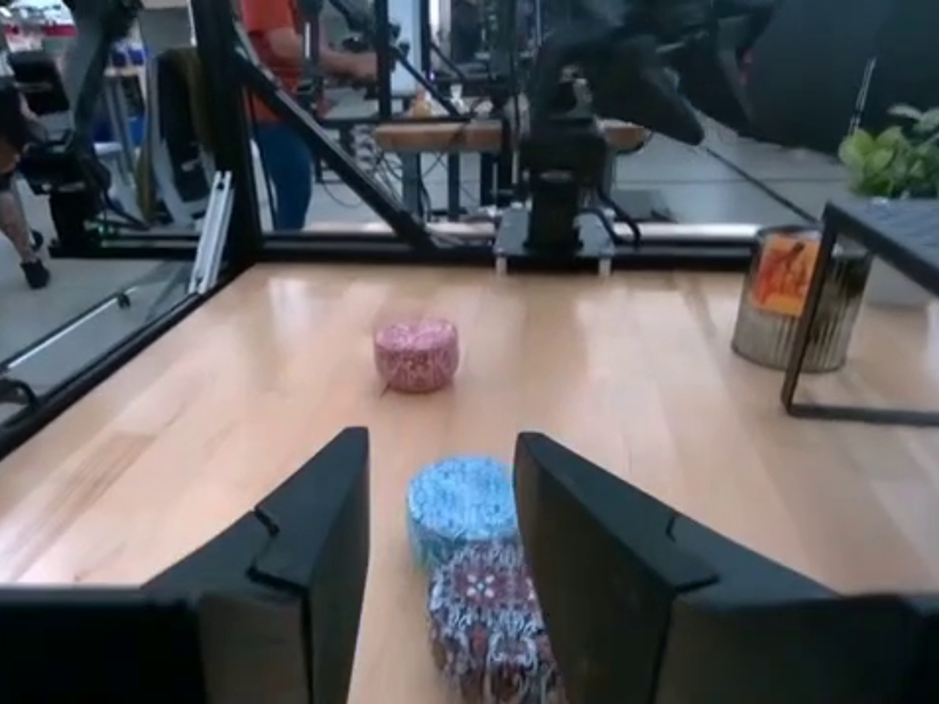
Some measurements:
1. Tell me the distance between the camera and the blue holder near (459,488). Answer in mm.
roughly 304 millimeters
2. The gripper should point straight at the blue holder. How far must it move in each in-plane direction? Answer in mm.
right: 21 millimeters and down: 111 millimeters
